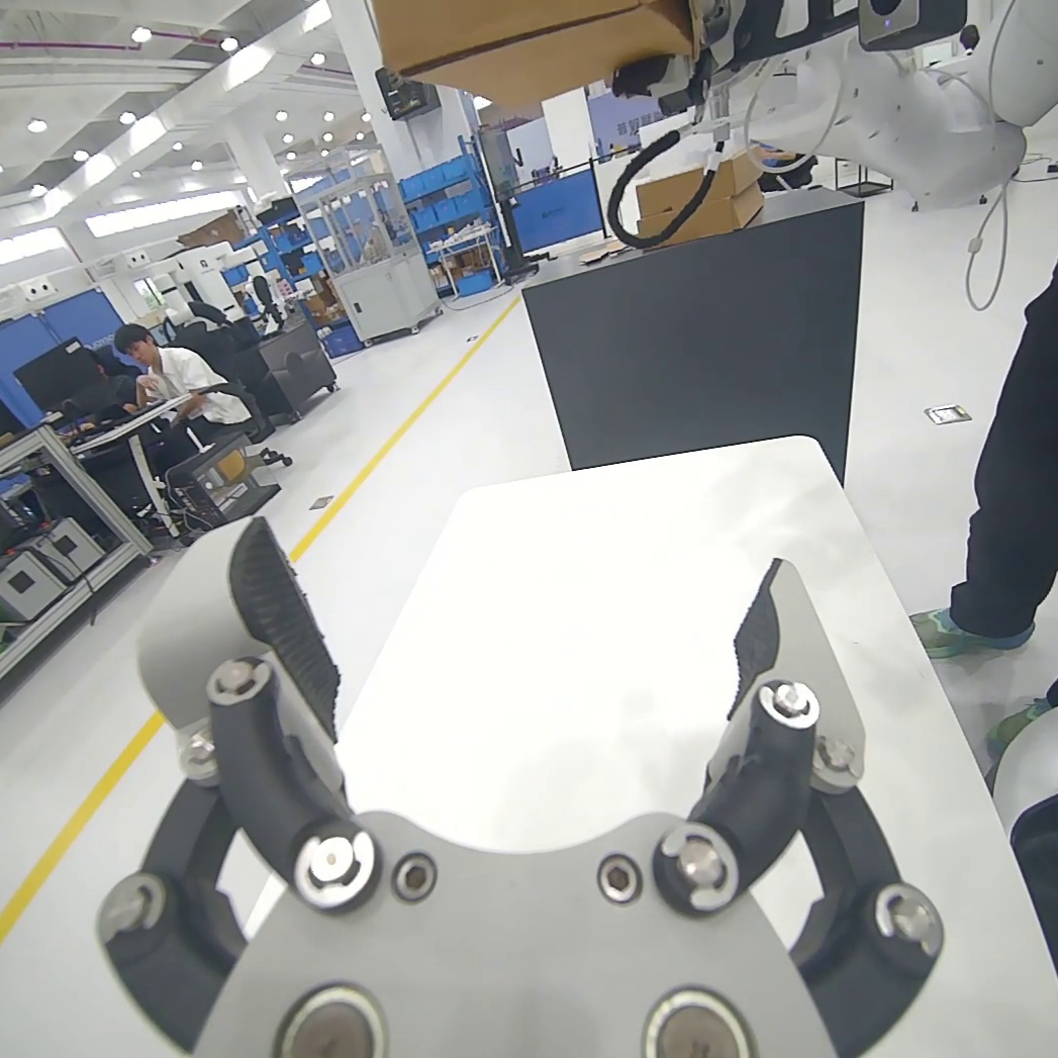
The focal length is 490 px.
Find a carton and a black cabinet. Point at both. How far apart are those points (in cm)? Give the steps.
Carton: pixel (539, 42), depth: about 13.8 cm
Black cabinet: pixel (701, 333), depth: about 112.7 cm
Gap across the image: about 53.4 cm
Depth gap = 112.7 - 13.8 = 98.9 cm
Total distance = sqrt(gap across the image^2 + depth gap^2) = sqrt(53.4^2 + 98.9^2) = 112.4 cm
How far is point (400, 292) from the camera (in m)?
5.43
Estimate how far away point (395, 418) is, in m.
3.50
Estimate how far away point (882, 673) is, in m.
0.42
